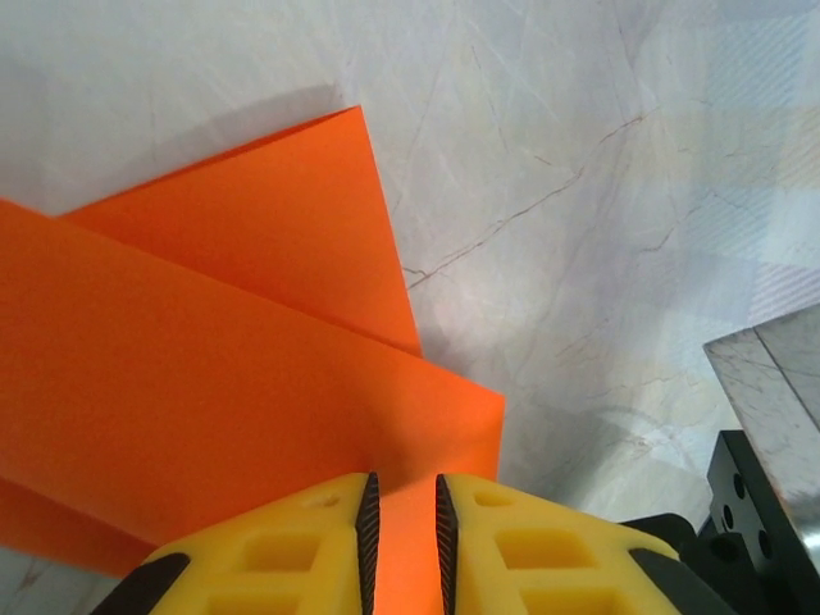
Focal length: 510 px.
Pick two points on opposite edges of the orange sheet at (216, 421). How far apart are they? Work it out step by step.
Real size ≈ 3.5 cm
Edges: (172, 537), (263, 300)
Size in pixels = √((263 - 172)² + (537 - 300)²) = 254 px
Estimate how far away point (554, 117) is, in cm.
11.9
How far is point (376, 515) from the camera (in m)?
0.09
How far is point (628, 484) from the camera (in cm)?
22.1
